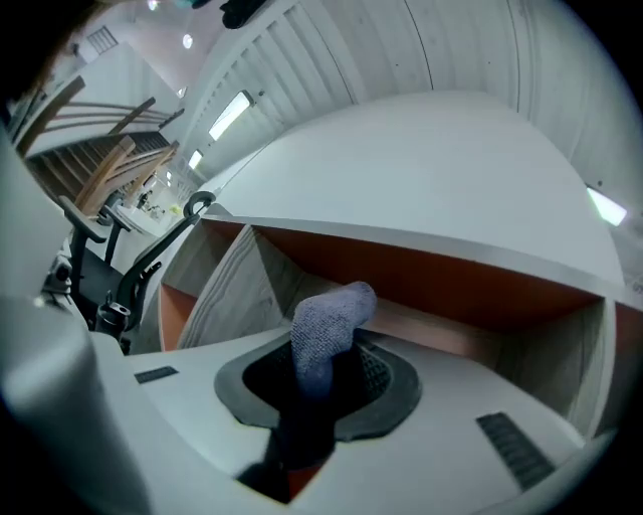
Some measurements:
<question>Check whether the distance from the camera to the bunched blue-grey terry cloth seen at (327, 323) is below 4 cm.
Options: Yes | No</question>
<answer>No</answer>
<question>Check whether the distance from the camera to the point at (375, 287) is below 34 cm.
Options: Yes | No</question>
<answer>Yes</answer>
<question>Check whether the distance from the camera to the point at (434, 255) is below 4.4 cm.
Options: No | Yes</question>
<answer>No</answer>
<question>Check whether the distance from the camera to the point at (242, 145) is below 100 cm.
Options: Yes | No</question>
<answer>No</answer>
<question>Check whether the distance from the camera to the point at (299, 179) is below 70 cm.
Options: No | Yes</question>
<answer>Yes</answer>
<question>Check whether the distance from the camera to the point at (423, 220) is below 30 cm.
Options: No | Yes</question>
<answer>Yes</answer>
